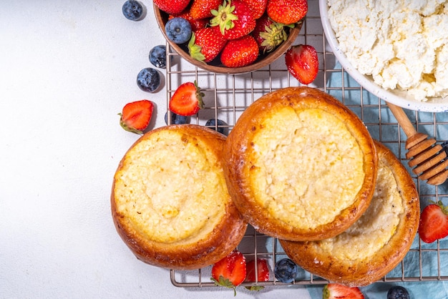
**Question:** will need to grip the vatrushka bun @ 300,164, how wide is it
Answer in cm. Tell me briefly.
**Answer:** Looks like 10.3 centimeters.

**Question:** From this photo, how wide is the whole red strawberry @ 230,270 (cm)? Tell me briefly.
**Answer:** Best guess: 2.5 centimeters.

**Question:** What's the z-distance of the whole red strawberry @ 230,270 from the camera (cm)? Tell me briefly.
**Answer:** Approximately 55.6 centimeters.

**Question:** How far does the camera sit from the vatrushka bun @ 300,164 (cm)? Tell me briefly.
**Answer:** Its depth is about 48.3 centimeters.

